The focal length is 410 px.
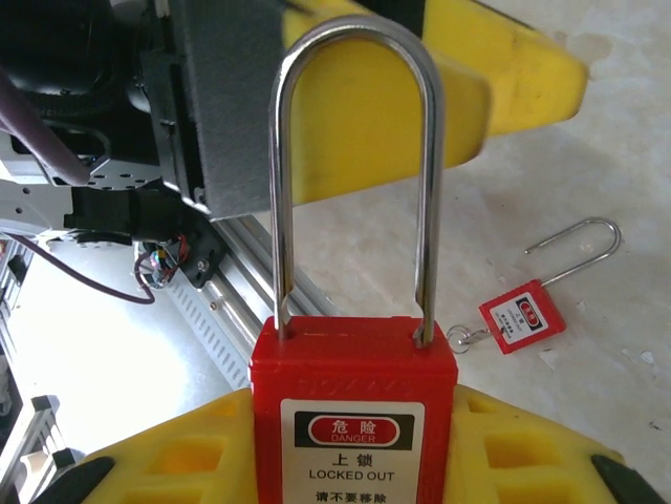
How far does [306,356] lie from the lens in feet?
0.255

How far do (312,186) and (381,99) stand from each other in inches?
0.79

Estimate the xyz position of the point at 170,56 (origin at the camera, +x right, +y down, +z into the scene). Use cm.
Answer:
(-4.3, -5.1, 10.5)

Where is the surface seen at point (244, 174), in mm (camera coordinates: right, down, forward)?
(-20, -18, 92)

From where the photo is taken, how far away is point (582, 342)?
28.2 centimetres

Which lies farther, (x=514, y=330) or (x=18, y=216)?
(x=18, y=216)

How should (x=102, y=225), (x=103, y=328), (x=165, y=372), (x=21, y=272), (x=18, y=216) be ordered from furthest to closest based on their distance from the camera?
(x=21, y=272), (x=103, y=328), (x=165, y=372), (x=102, y=225), (x=18, y=216)

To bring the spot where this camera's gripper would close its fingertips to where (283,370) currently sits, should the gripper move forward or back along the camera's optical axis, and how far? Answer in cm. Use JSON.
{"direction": "back", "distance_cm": 1.7}

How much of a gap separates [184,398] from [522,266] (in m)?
0.432

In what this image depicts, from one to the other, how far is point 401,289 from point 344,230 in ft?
0.255

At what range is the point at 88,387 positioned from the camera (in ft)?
2.139

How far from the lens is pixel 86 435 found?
655 mm

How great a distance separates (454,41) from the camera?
135mm

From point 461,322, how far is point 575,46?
0.214 meters

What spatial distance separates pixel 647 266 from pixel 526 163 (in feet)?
0.340

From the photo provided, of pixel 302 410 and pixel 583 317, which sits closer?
pixel 302 410

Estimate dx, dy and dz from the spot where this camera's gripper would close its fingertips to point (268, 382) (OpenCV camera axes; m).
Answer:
(-0.013, -0.012, -0.016)

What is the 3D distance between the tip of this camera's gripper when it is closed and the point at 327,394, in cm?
1.9

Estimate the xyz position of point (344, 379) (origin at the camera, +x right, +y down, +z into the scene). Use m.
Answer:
(0.002, 0.023, 0.076)

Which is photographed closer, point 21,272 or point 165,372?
point 165,372

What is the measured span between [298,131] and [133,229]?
43.8 cm

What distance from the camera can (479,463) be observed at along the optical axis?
0.201ft

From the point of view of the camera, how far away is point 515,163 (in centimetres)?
30.6

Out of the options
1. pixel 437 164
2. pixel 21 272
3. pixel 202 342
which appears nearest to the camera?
pixel 437 164

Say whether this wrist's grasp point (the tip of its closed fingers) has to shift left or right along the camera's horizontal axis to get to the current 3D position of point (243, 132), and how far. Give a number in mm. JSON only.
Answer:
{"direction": "left", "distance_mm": 20}

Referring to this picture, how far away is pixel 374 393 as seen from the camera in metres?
0.076

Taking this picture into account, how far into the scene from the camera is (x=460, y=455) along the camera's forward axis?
0.064 m
